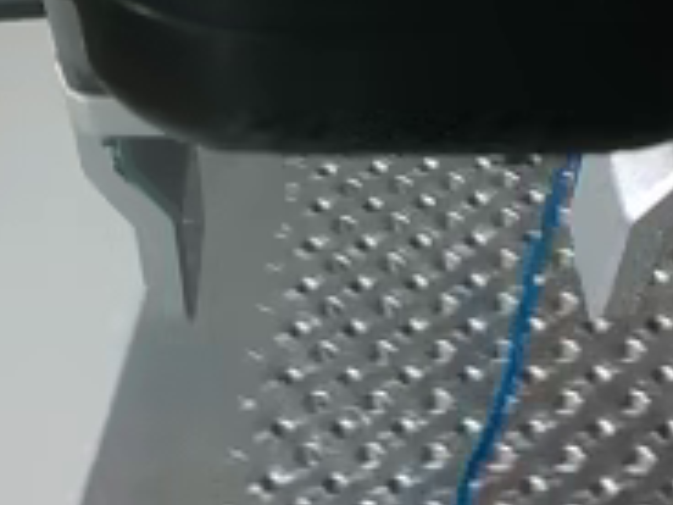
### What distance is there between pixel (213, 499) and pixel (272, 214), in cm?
Straight line: 12.4 cm.

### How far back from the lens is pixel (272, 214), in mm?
Roughly 430 mm.

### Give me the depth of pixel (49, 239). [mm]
Estimated at 1471 mm.

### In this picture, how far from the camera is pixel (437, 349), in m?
Roughly 0.376 m.

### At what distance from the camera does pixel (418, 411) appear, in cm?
Approximately 35.8 cm.

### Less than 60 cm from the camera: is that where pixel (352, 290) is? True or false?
True

